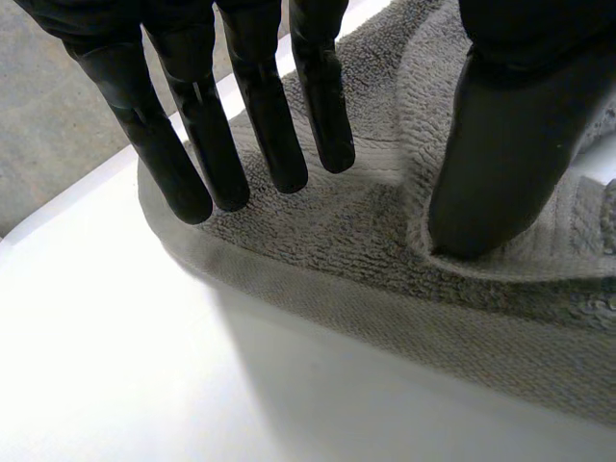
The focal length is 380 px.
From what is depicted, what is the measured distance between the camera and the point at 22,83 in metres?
0.53

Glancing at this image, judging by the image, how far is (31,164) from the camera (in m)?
0.57

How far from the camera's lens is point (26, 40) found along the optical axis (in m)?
0.51

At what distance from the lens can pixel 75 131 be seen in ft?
1.90

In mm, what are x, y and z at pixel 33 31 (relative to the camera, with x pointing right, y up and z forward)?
(-377, 278, 513)

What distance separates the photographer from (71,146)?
584mm

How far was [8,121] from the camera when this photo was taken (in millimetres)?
541

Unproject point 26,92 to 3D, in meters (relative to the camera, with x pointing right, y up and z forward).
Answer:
(-0.404, 0.203, 0.536)

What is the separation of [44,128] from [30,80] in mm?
67

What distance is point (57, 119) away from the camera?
0.56 meters

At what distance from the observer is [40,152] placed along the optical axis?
1.872 ft

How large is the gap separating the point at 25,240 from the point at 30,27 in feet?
0.96

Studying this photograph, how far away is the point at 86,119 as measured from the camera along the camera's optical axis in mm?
578

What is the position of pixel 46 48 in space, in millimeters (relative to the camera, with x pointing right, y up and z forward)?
(-368, 261, 525)
